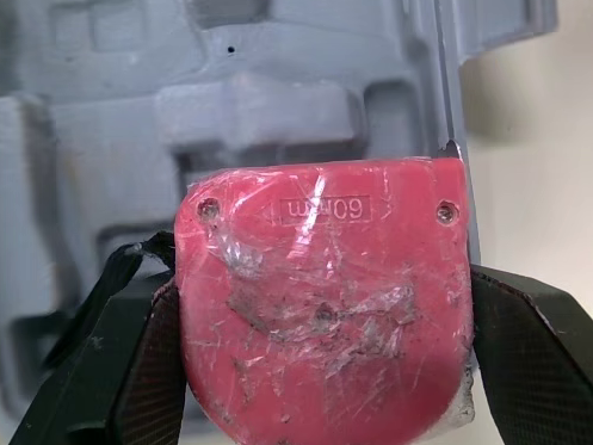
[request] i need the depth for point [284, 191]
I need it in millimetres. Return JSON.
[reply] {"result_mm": 88}
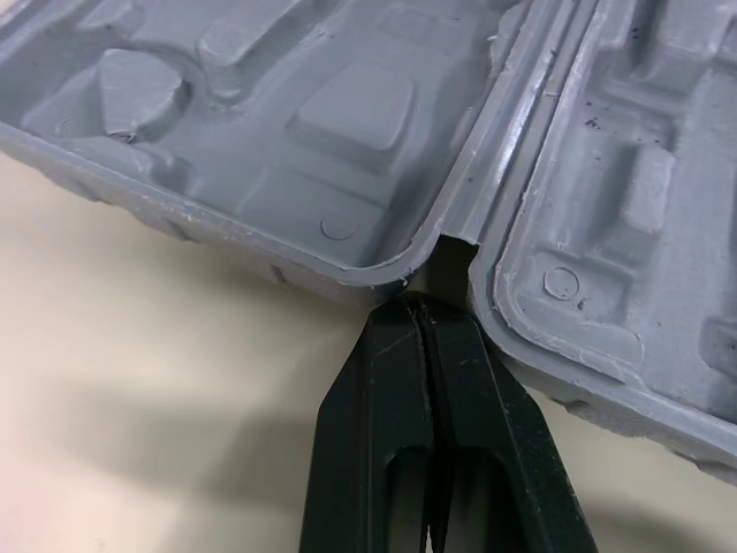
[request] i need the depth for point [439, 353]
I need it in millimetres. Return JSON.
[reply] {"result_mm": 68}
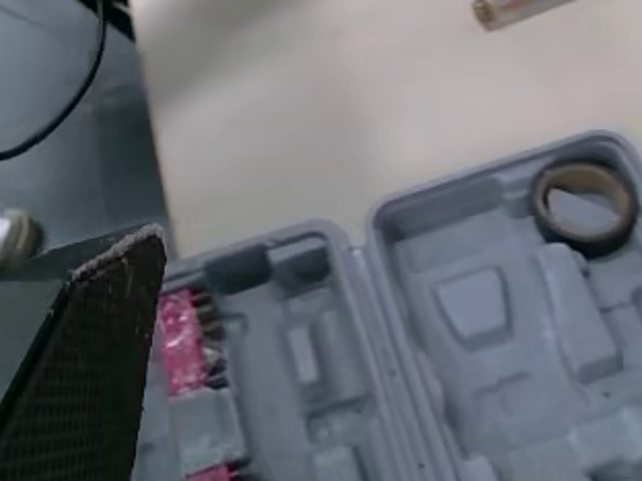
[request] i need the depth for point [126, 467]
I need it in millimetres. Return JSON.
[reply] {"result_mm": 88}
